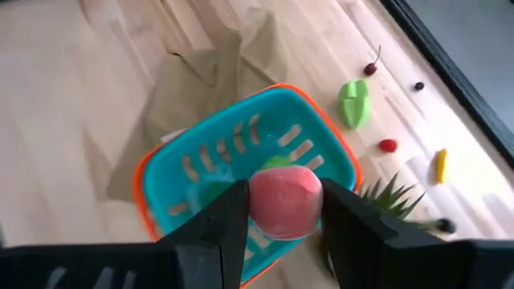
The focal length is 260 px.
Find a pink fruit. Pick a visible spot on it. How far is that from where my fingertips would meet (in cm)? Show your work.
Where the fingertips would meet: pixel (287, 189), depth ≈ 10.9 cm
Pink fruit: pixel (286, 189), depth ≈ 9.4 cm
Ahead = object depth − fingertip depth = 9.4 − 10.9 = -1.5 cm
Right of the fingertips ≈ -0.2 cm
Down from the fingertips ≈ -0.2 cm
Total distance = √(ahead² + right² + down²) = √((-1.5)² + (-0.2)² + (-0.2)²) = 1.5 cm
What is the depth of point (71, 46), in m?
0.390
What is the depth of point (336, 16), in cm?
50.9
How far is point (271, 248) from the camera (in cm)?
26.4
